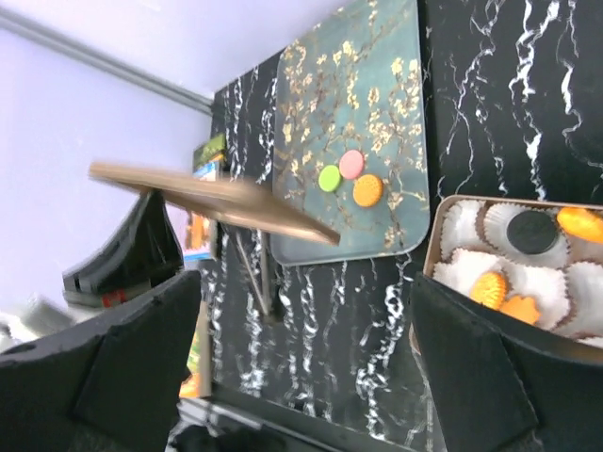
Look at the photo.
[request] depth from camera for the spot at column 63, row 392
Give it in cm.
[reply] About 6.5 cm.
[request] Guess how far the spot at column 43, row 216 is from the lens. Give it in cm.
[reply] About 73.0 cm.
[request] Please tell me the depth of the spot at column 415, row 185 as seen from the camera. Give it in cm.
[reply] About 50.3 cm.
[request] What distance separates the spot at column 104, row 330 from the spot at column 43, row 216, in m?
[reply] About 0.804 m.
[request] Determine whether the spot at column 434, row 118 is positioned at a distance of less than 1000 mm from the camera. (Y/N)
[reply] Y.
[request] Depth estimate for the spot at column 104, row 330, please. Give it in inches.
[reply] About 3.3 in.
